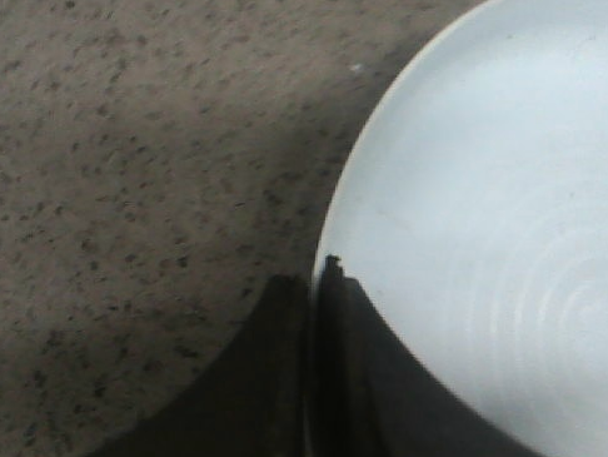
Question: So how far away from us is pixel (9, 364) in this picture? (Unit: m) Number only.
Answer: 0.162

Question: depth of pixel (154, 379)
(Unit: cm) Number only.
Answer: 16.7

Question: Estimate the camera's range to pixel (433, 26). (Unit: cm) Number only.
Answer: 20.0

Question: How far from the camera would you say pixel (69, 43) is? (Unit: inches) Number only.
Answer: 7.1

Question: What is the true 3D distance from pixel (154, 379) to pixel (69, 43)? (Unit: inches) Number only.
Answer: 4.0

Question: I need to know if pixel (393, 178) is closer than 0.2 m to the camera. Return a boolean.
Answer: true

